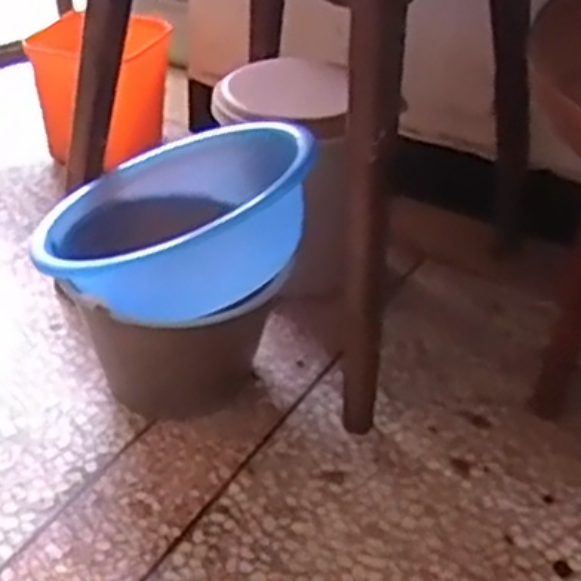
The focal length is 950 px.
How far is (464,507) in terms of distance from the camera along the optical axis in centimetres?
112.5

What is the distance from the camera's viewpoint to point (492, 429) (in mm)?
1245

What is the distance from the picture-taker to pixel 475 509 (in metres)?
1.123

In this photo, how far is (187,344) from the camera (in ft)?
4.144

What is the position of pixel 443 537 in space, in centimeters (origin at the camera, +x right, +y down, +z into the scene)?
(17.0, 27.6, 109.1)

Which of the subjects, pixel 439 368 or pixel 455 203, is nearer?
pixel 439 368

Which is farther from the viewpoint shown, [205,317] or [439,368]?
[439,368]

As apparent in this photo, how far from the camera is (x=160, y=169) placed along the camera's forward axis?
1274 mm

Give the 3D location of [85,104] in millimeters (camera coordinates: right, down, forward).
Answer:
(-285, -259, 1301)

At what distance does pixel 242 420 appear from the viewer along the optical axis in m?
1.232

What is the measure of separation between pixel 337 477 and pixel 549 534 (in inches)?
9.68

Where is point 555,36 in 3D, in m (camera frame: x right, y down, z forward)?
(0.322, -0.312, 1.195)

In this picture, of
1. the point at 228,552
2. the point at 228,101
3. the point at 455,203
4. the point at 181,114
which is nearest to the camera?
the point at 228,552

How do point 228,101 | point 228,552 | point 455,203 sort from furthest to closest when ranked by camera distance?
point 455,203
point 228,101
point 228,552

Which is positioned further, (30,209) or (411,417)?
(30,209)

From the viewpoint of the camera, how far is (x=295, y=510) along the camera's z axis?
3.691 ft

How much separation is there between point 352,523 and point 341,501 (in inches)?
1.35

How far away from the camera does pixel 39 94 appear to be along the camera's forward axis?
5.989 ft

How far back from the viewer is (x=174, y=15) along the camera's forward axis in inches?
83.91

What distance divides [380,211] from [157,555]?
46.8cm

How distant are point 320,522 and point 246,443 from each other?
14.3 cm

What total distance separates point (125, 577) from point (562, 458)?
0.538 meters

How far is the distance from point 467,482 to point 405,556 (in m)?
0.138
